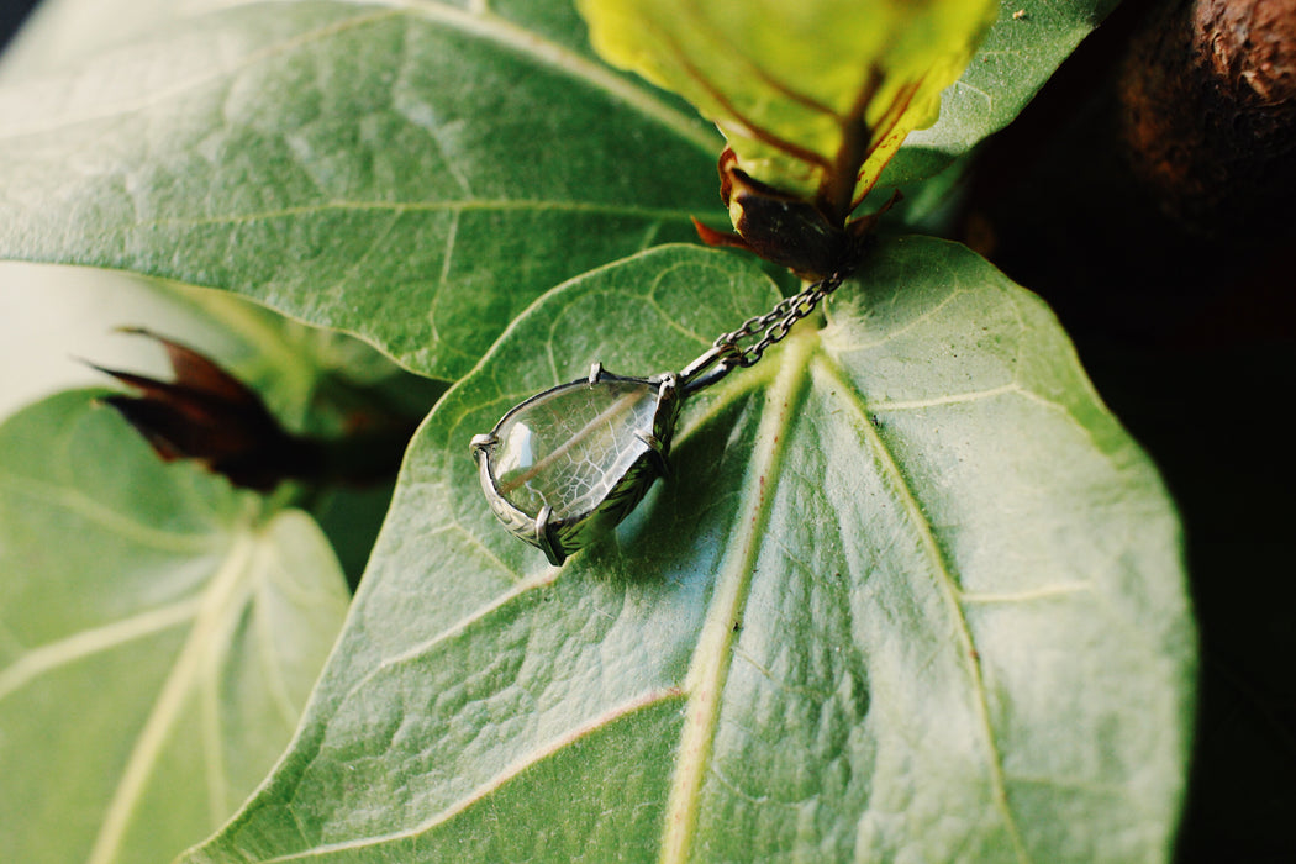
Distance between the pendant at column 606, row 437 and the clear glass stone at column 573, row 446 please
3 millimeters
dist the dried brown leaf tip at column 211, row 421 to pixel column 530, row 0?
63 millimeters
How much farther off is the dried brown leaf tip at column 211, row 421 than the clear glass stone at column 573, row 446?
32 millimeters
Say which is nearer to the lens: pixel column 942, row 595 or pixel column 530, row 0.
pixel column 942, row 595
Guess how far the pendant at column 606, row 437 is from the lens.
98 millimeters
